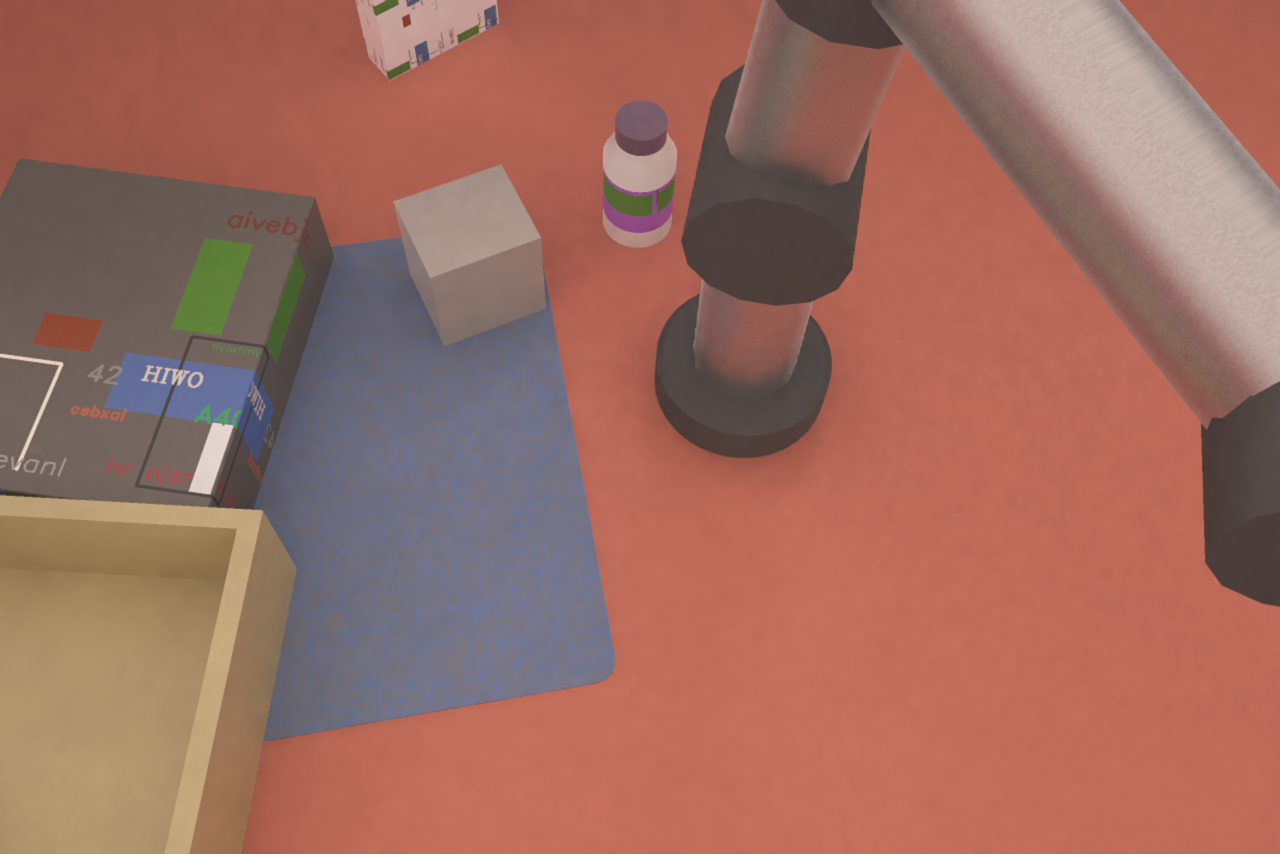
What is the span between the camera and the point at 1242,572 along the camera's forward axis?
1.180ft

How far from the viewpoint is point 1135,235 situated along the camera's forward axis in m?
0.36

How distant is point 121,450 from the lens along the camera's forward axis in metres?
0.62

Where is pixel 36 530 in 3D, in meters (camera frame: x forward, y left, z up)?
(0.599, 0.294, -0.051)

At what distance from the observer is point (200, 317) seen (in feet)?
2.16

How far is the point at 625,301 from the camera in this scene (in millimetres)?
744

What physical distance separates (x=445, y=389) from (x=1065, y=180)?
1.379ft

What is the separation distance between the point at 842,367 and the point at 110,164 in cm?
48.0

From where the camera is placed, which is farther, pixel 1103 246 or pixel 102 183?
pixel 102 183

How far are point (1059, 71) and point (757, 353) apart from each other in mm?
283

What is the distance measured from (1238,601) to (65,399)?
63.0cm

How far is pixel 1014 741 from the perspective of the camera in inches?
24.55

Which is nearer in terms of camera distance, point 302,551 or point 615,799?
point 615,799

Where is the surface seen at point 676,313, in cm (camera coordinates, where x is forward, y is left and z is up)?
(70.1, -2.1, 6.5)

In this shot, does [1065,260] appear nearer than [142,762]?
No

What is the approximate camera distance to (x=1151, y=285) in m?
0.36

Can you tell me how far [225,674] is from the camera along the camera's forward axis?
551 mm
